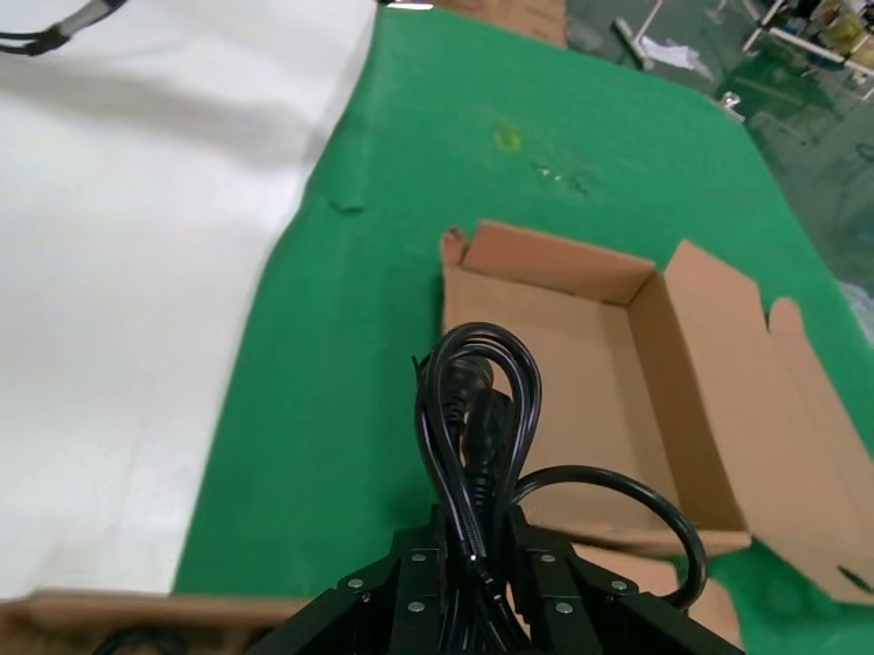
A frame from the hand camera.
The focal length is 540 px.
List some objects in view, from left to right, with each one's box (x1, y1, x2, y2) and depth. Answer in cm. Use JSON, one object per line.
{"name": "white sheet", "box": [0, 0, 374, 598], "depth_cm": 45.7}
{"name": "open cardboard box", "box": [0, 591, 306, 655], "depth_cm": 23.9}
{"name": "open cardboard box", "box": [442, 221, 874, 605], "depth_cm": 43.8}

